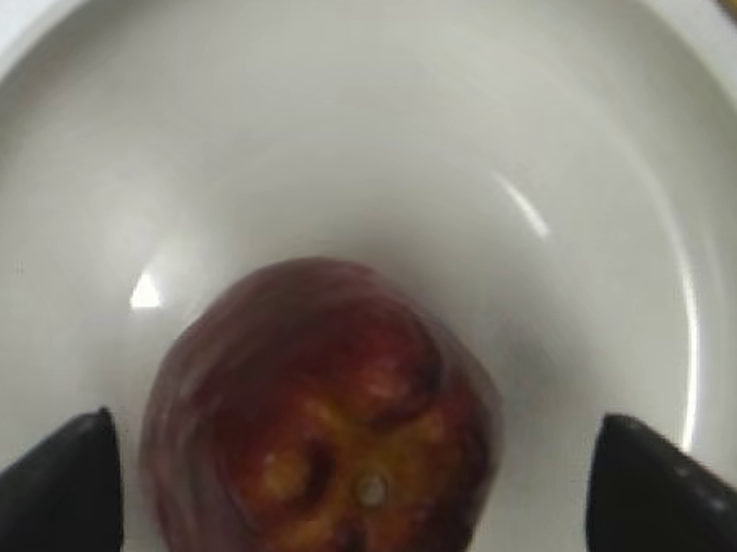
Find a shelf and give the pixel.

I can't spot any shelf.

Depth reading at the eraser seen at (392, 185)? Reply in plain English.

I can't tell, because I don't see any eraser.

